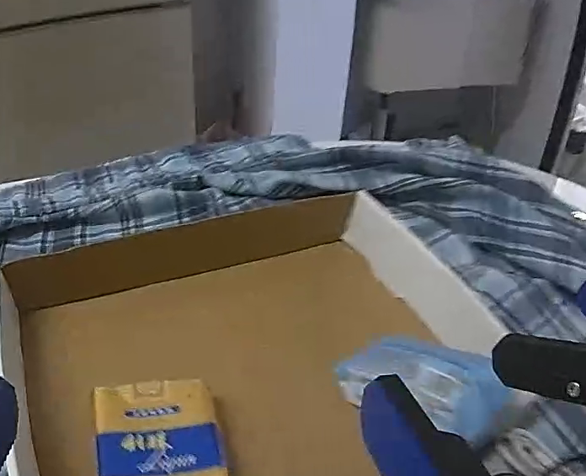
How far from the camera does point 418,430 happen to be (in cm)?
8.8

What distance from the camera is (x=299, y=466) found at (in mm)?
226

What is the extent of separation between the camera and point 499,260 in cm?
37.0

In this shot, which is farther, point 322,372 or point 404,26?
point 404,26

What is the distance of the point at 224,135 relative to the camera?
5.101 feet

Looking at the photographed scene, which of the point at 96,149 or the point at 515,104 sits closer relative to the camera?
the point at 96,149

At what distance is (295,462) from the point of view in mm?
228

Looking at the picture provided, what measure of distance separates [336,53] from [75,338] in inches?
50.65

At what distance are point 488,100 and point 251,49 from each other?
1.251 metres

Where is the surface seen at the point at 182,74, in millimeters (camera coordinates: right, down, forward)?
(-247, -381, 1141)

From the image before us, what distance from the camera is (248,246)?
332mm

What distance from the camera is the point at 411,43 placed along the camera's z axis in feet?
4.840

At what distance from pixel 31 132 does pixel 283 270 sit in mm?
943

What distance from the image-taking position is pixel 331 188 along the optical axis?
15.98 inches

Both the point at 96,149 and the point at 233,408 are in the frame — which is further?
the point at 96,149

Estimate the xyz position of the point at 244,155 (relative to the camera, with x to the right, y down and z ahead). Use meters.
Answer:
(-0.042, -0.073, 0.456)

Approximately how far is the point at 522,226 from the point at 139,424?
0.304m
